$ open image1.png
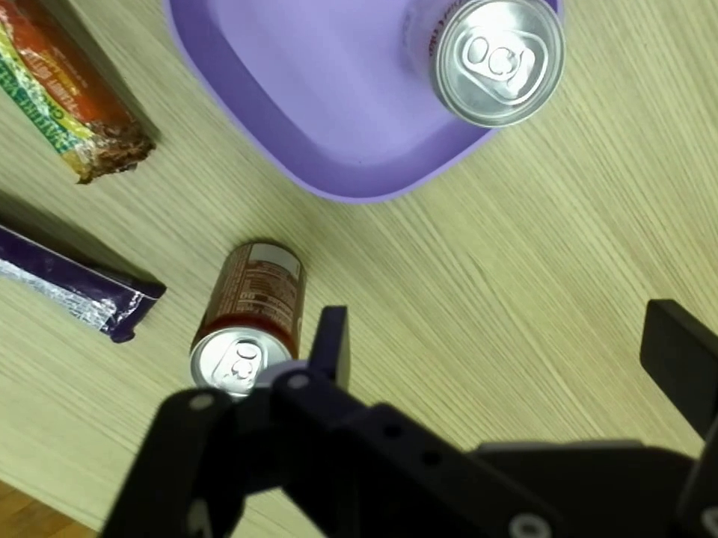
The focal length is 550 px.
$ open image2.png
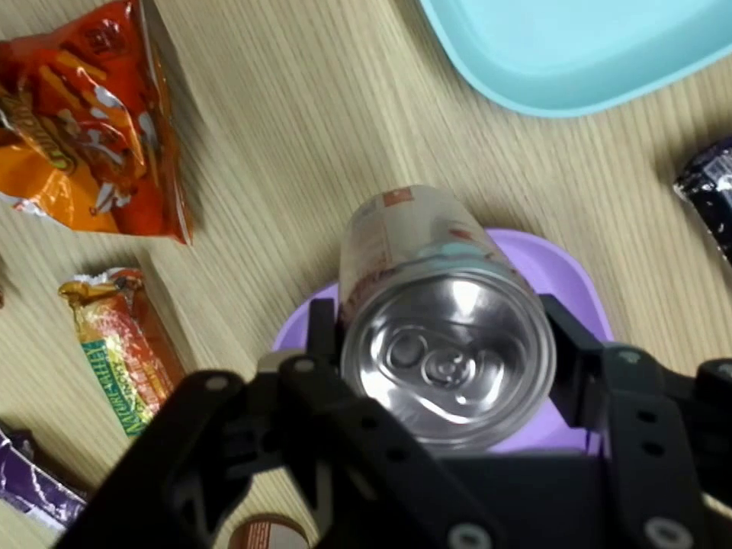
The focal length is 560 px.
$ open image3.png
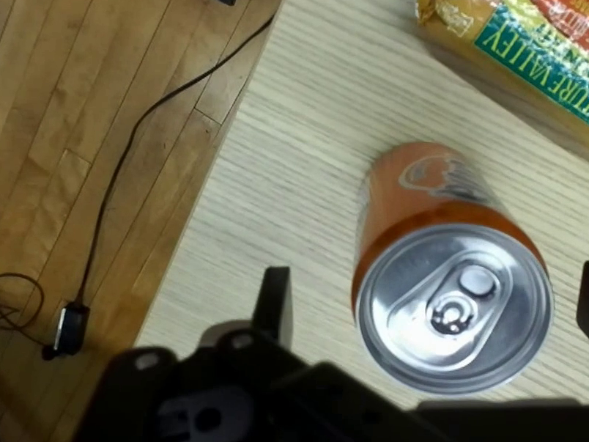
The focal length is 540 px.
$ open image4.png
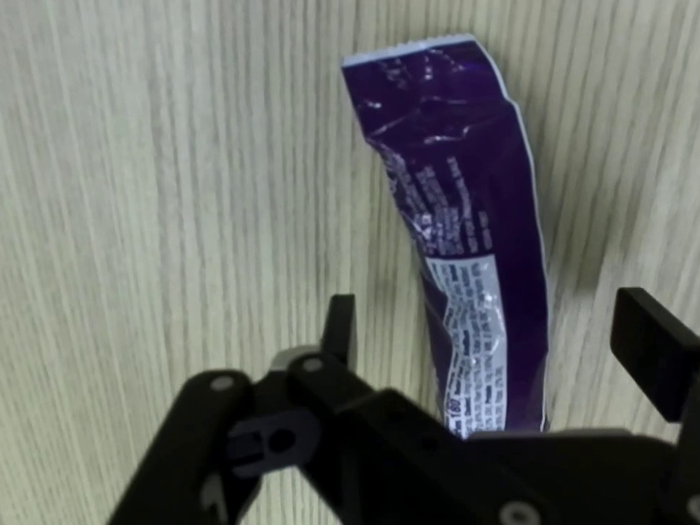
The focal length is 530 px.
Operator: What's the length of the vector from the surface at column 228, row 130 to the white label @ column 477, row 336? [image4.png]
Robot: 9.5 cm.
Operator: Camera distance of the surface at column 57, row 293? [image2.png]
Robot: 30.8 cm.
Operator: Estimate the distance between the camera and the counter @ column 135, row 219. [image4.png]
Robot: 17.4 cm.
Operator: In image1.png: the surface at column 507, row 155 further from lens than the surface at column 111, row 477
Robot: No.
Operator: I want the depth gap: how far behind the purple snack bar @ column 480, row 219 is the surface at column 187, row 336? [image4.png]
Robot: 4.9 cm.
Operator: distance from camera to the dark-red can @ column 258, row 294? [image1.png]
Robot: 30.7 cm.
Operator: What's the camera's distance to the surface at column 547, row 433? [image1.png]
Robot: 47.2 cm.
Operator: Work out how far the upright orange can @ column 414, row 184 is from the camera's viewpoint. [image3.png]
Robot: 17.3 cm.
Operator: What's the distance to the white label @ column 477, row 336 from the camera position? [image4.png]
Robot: 15.4 cm.
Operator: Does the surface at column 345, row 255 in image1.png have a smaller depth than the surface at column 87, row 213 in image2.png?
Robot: No.
